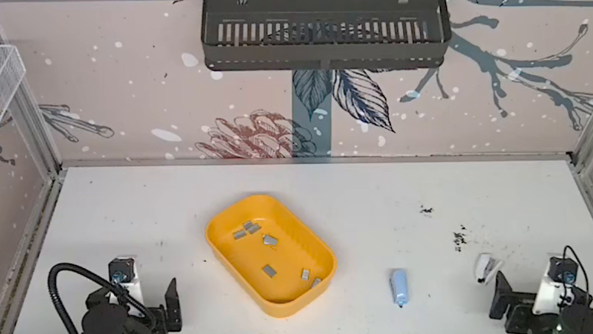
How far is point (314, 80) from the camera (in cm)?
113.2
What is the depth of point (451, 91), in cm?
115.7
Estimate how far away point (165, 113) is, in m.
1.188
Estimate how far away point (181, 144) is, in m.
1.249
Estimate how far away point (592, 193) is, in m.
1.238
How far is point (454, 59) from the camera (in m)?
1.086
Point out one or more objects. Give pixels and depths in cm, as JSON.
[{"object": "black hanging wire basket", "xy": [283, 30], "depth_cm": 107.5}]
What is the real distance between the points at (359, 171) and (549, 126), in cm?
42.3
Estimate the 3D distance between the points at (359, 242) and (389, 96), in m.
0.315
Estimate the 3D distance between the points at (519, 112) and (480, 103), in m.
0.090
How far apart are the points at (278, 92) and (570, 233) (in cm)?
65.3
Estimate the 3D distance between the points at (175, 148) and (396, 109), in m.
0.497
